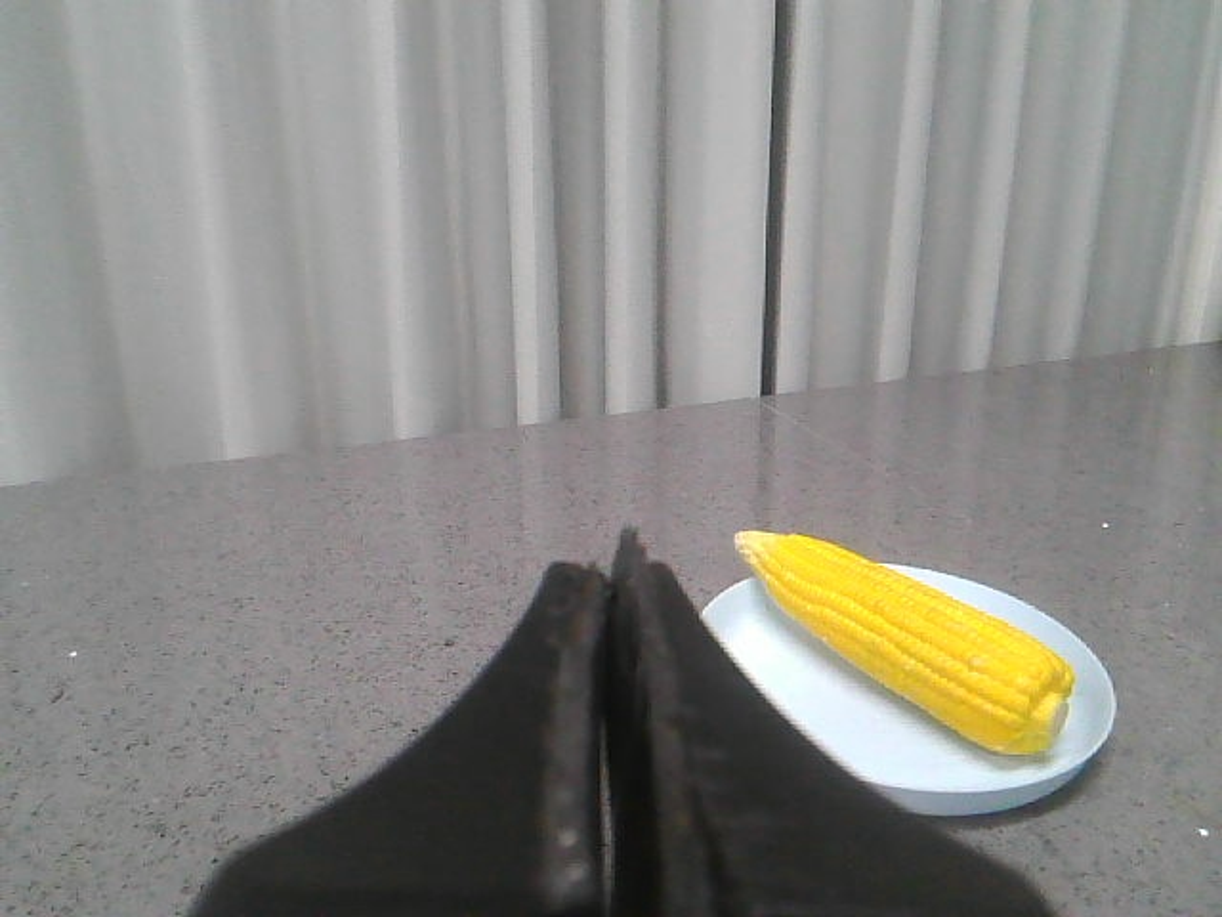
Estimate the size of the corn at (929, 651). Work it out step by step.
True size ≈ 16.8 cm
Opposite edges: (743, 559), (1064, 719)
Size in pixels = √((1064 − 743)² + (719 − 559)²) = 359 px
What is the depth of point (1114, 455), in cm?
73.2
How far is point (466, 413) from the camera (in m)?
0.833
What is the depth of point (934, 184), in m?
0.917
